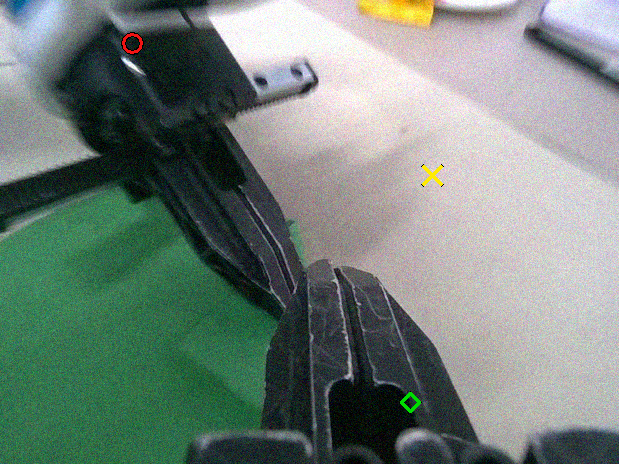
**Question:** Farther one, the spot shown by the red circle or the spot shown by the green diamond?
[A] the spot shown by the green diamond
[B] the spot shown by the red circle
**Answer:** [B] the spot shown by the red circle

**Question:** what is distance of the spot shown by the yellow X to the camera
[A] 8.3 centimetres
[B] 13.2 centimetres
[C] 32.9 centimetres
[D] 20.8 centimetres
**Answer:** [D] 20.8 centimetres

